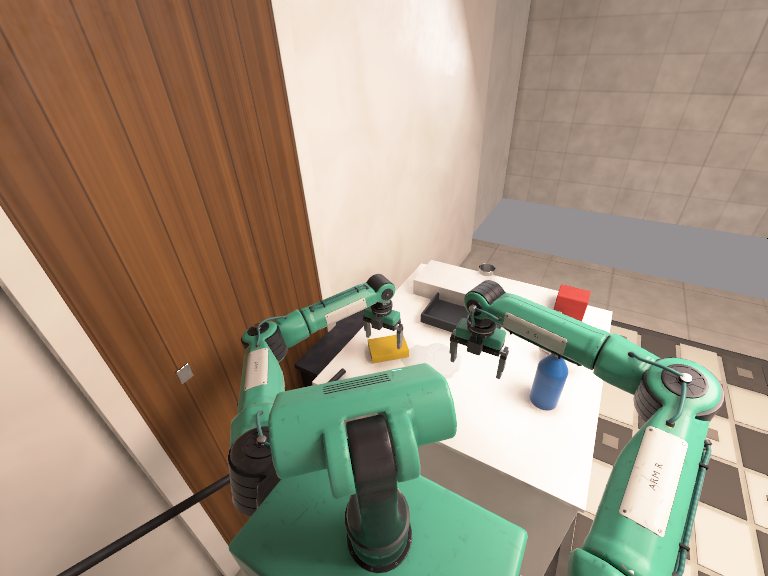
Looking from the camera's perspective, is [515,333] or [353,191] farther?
[353,191]

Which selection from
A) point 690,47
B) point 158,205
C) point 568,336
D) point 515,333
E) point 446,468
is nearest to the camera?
point 568,336

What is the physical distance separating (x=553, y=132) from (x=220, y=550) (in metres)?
4.425

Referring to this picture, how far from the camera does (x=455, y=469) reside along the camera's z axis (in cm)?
108.3

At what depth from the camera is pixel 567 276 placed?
317.1 centimetres

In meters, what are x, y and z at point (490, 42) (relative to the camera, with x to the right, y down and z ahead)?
(0.742, -1.711, 2.598)

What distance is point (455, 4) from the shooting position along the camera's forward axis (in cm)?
199.6

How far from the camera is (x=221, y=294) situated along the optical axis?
3.608 feet

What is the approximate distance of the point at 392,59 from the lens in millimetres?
1619

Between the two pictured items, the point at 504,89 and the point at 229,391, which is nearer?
the point at 229,391

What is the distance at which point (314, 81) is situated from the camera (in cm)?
125.6

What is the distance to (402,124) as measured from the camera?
1.838 meters

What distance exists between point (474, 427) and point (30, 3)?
1280 millimetres

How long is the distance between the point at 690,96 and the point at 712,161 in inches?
25.09

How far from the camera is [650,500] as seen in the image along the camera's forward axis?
1.575ft

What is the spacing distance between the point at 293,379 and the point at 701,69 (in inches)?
163.65

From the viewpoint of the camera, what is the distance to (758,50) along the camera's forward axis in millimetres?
2971

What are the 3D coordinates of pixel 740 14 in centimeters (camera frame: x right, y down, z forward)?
(279.4, -214.3, 292.2)

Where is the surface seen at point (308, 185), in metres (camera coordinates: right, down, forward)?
(-0.263, -0.356, 1.297)

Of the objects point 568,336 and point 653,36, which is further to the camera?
point 653,36

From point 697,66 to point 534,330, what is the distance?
12.986 feet

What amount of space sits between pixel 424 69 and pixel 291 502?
1994mm

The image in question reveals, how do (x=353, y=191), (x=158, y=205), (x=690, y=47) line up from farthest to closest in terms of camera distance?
(x=690, y=47), (x=353, y=191), (x=158, y=205)
